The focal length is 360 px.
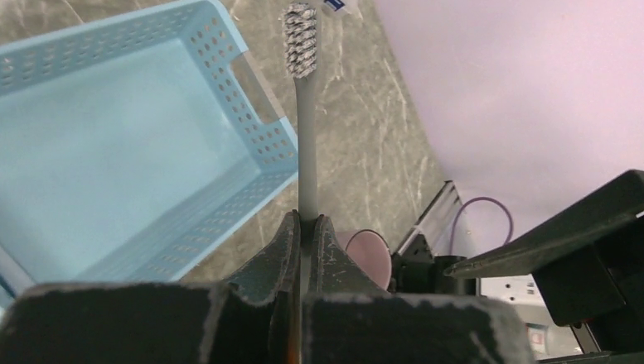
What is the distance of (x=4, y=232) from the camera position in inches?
11.62

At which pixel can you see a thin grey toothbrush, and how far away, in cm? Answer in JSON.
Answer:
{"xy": [307, 138], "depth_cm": 12.6}

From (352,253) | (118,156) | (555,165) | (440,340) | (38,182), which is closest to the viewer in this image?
(440,340)

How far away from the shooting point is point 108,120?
14.07 inches

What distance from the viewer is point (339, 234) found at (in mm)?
439

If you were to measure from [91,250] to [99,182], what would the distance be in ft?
0.211

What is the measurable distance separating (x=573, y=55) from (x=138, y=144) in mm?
652

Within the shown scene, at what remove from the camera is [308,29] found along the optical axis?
0.360 feet

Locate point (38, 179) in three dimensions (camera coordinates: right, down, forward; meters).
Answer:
(-0.249, -0.003, 0.314)

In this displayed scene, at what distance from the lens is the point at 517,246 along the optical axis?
216mm

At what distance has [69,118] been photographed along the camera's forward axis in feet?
1.098

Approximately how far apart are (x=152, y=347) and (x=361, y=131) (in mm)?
614

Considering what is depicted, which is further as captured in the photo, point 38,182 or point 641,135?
point 641,135

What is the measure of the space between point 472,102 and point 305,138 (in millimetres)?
669

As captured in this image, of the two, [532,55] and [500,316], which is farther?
[532,55]

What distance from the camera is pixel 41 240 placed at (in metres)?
0.310

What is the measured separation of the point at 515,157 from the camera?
70.7cm

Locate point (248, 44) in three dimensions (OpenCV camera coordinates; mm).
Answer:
(-100, -188, 487)
